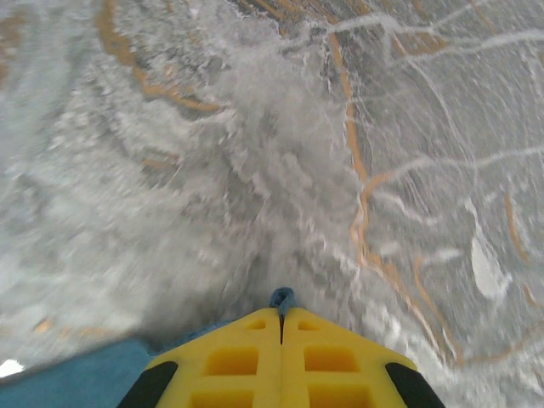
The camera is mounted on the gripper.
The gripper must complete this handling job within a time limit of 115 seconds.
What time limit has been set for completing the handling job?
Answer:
The time limit is 115 seconds.
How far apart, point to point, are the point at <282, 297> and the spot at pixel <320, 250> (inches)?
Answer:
0.8
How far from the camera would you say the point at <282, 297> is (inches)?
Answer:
4.4
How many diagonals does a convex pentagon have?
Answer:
A convex pentagon has five diagonals.
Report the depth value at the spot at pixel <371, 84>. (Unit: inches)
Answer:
4.4
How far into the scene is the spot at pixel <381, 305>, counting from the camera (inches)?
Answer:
4.8
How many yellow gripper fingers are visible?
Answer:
Two yellow fingers.
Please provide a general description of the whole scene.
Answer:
A gripper with yellow fingers is positioned over a grey, marble-like surface marked with white and orange-brown veins. Blue fabric lies at the lower left, and a small bit of blue material shows at the fingertips.
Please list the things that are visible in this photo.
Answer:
A yellow gripper, a piece of blue fabric and a grey stone-patterned surface with veins are visible.
